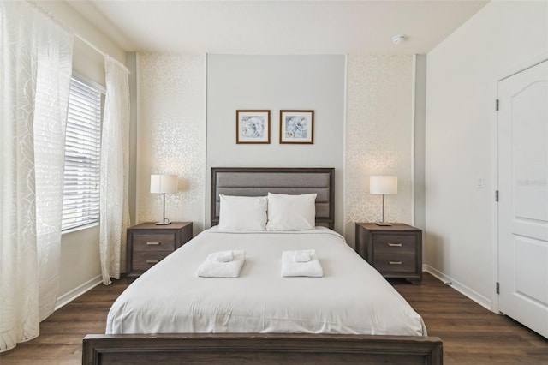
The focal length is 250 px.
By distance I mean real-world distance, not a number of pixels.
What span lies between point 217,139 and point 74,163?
1.58 meters

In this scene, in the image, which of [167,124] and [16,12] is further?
[167,124]

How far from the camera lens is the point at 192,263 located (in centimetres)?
177

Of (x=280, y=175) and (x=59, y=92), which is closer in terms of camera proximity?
(x=59, y=92)

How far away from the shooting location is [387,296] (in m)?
1.31

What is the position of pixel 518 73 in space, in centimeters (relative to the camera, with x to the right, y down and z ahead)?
(209, -93, 211)

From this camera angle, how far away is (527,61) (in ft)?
6.67

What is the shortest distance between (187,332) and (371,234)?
7.61ft

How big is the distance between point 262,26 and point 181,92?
1377 millimetres

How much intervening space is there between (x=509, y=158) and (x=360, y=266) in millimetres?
1738

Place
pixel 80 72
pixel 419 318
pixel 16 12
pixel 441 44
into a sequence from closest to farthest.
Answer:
1. pixel 419 318
2. pixel 16 12
3. pixel 80 72
4. pixel 441 44

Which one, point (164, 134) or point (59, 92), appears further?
point (164, 134)

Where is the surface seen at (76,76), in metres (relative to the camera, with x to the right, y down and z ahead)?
(-2.00, -1.07, 2.51)

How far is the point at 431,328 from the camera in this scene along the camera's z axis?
2047mm

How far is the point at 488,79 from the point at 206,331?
322 centimetres

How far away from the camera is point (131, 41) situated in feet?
10.1

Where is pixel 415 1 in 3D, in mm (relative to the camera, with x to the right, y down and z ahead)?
(1330, -1700, 2322)

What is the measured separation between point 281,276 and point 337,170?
84.3 inches

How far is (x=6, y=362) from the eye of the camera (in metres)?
1.63

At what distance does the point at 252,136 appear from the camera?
3.37m

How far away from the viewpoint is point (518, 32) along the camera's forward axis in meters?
2.12

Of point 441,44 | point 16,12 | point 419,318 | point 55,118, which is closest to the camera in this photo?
point 419,318

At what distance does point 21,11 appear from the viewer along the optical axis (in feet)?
6.00
